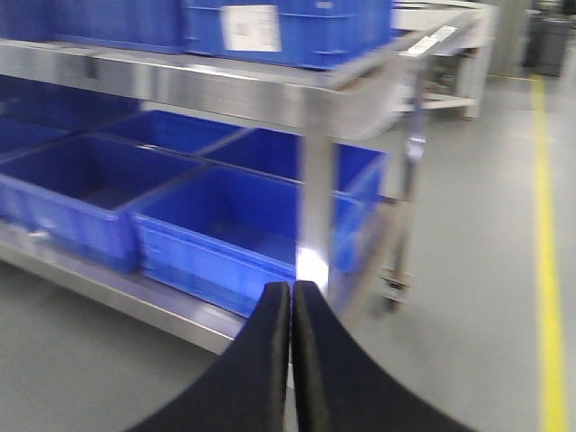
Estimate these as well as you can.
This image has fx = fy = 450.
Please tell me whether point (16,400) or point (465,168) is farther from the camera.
Point (465,168), it's more distant.
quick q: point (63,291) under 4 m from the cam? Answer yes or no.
yes
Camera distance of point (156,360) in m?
I'd say 1.38 m.
